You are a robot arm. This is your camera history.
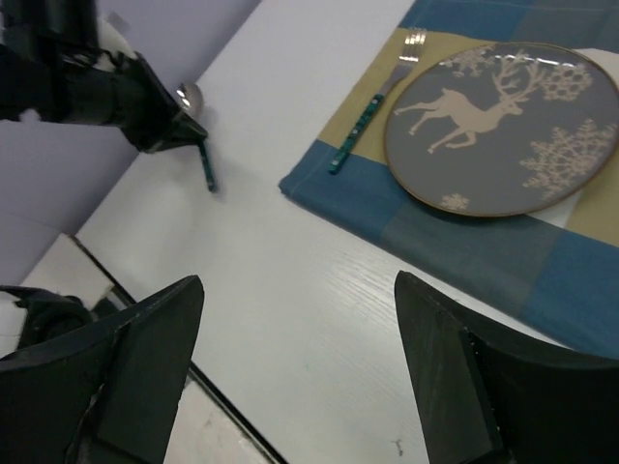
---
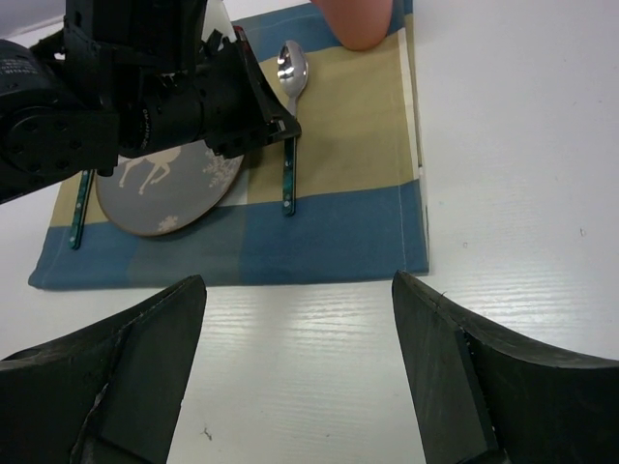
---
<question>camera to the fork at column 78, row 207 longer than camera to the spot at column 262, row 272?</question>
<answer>Yes.</answer>
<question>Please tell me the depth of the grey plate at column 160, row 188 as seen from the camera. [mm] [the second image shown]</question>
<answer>455</answer>
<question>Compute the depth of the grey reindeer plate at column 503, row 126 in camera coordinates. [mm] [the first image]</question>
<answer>386</answer>
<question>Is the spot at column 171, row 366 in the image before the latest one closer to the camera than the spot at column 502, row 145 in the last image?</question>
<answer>Yes.</answer>
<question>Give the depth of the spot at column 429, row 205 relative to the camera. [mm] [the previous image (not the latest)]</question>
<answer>369</answer>
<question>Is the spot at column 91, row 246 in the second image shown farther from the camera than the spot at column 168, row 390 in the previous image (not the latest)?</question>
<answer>Yes.</answer>
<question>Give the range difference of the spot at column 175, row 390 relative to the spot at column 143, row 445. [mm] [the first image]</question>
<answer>22</answer>
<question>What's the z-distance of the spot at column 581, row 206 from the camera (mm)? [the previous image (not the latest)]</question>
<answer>324</answer>
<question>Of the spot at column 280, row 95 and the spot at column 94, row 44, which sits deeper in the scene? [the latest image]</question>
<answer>spot at column 280, row 95</answer>
